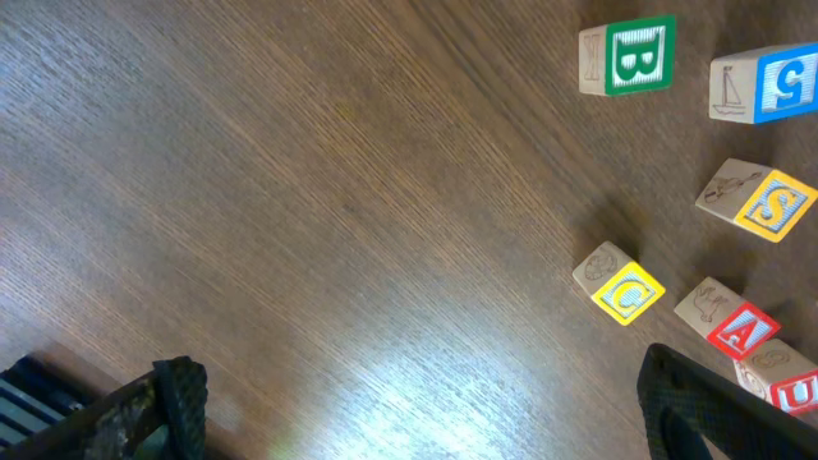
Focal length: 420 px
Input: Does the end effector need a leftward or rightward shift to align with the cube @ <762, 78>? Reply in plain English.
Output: To line up with the cube @ <762, 78>, the gripper must shift right.
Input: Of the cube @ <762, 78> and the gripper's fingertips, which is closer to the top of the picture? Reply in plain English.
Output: The cube @ <762, 78> is closer to the top edge than the gripper's fingertips.
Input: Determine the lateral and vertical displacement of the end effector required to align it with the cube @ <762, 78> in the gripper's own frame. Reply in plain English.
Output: The sideways and vertical offset from the gripper's axis to the cube @ <762, 78> is 15.9 cm right and 5.2 cm up.
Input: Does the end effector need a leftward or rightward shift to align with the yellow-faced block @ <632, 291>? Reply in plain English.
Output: To line up with the yellow-faced block @ <632, 291>, the gripper must shift right.
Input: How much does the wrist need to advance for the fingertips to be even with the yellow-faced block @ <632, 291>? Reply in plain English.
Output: Ignoring sideways offset, the yellow-faced block @ <632, 291> is ahead of the fingertips along the tool axis by 11.5 cm.
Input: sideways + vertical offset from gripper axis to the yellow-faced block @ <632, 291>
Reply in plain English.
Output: To center the yellow-faced block @ <632, 291> on the tool axis, the gripper moves 12.1 cm right and 5.6 cm down.
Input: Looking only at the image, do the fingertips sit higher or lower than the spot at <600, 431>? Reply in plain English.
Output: In the image, the fingertips appear higher than the spot at <600, 431>.
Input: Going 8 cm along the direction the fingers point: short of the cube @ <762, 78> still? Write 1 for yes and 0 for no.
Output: 1
